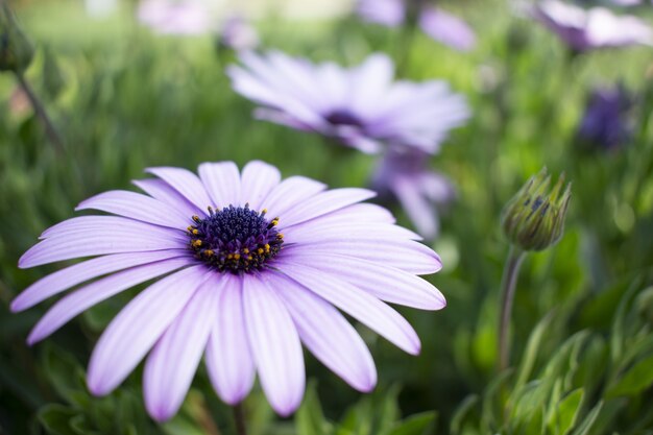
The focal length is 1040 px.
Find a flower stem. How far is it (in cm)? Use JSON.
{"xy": [508, 303], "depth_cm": 17.0}
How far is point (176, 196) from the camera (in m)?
0.17
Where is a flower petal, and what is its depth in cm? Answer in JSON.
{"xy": [87, 274], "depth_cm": 14.0}
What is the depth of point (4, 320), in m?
0.20
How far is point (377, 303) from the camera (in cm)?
14.3
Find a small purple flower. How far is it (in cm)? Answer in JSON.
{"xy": [234, 283], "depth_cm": 15.1}
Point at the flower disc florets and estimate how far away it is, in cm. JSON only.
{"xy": [235, 239], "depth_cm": 16.1}
